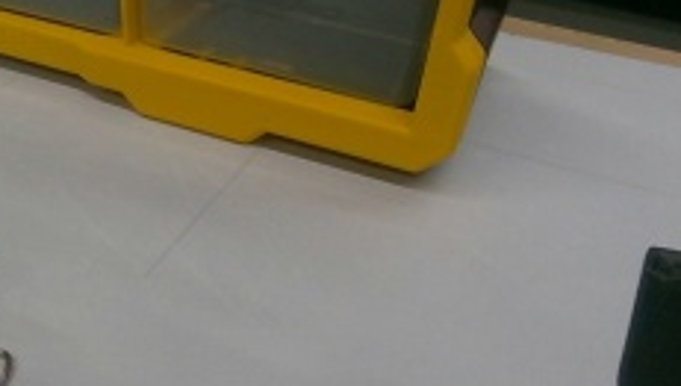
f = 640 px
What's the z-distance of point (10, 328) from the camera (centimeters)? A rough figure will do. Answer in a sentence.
Point (10, 328) lies at roughly 16 cm from the camera.

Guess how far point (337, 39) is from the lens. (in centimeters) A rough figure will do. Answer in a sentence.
Seen from the camera, point (337, 39) lies at a depth of 23 cm.

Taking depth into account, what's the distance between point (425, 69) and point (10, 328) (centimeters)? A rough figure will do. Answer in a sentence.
The straight-line distance between point (425, 69) and point (10, 328) is 15 cm.

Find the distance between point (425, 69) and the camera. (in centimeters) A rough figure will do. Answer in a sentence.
In this image, the depth of point (425, 69) is roughly 22 cm.

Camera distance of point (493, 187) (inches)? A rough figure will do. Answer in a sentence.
The depth of point (493, 187) is 10 in.

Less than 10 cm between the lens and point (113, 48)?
no

